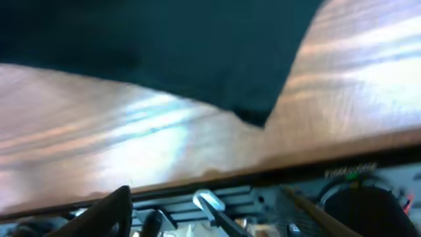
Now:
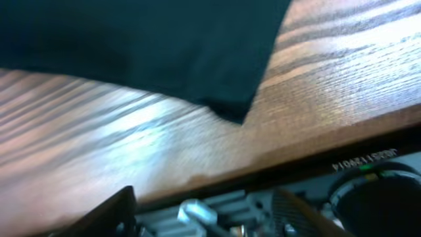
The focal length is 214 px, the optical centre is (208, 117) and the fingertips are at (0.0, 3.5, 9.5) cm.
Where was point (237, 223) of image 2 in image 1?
[241, 213]
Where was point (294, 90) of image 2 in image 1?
[298, 110]
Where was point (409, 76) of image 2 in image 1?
[391, 109]
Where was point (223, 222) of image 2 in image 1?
[229, 211]
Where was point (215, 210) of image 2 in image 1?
[223, 201]
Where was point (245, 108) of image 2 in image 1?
[265, 117]
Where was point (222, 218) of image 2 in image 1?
[228, 208]
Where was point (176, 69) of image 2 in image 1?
[207, 81]
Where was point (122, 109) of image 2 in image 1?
[150, 109]
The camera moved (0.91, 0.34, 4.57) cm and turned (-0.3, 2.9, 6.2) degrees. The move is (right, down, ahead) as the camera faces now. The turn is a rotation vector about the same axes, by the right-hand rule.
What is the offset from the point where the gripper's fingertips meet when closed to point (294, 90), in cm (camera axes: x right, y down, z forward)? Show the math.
Same point in image 1: (298, 110)
Lens distortion: small
Without the rotation = (298, 110) rotated by (0.3, -2.9, -6.2) degrees = (284, 100)
Shift in x = 284 - 294 = -10 px
Pixels from centre = 284 - 208 = 76 px
Depth = (focal length × move right - pixels from centre × move ahead) / shift = (214 × 0.91 - 76 × 4.57) / (-10) = (194.74 - 347.32) / (-10) = -152.58 / (-10) = 15.3 cm
Right of the camera = (x - centre x) × depth / focal length = (294 - 208) × 15.3 / 214 = 6.1 cm
Down from the camera = (y - centre y) × depth / focal length = (90 - 117) × 15.3 / 214 = -1.9 cm
Offset = (right, down, depth) - fingertips = (6.1, -1.9, 15.3) - (0.0, 3.5, 9.5) = (6.1, -5.4, 5.8) cm
Between the fingers? no
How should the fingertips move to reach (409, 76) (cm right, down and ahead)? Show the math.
Same point in image 1: (391, 109)
Lens distortion: small
Without the rotation = (391, 109) rotated by (0.3, -2.9, -6.2) degrees = (371, 90)
Shift in x = 371 - 409 = -38 px
Pixels from centre = 371 - 208 = 163 px
Depth = (focal length × move right - pixels from centre × move ahead) / shift = (214 × 0.91 - 163 × 4.57) / (-38) = (194.74 - 744.91) / (-38) = -550.17 / (-38) = 14.5 cm
Right of the camera ≈ 13.8 cm
Down from the camera ≈ -2.9 cm
Offset = (right, down, depth) - fingertips = (13.8, -2.9, 14.5) - (0.0, 3.5, 9.5) = (13.8, -6.4, 5.0) cm
Between the fingers? no
